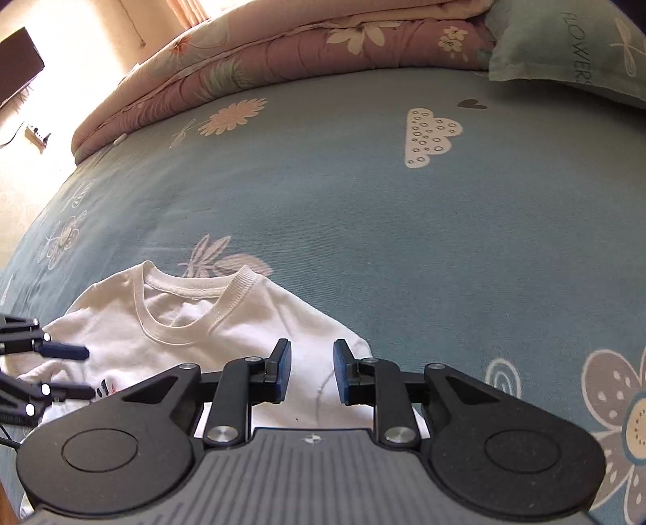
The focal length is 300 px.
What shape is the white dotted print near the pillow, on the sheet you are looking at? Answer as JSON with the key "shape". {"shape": "heart"}
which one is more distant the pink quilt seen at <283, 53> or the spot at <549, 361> The pink quilt seen at <283, 53> sits farther back.
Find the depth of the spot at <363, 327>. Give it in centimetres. Maybe 21.0 centimeters.
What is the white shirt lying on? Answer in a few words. On the bed.
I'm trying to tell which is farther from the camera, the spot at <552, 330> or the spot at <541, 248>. That's the spot at <541, 248>.
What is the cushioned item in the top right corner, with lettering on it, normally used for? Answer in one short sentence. It is a pillow, used to rest the head on when lying down.
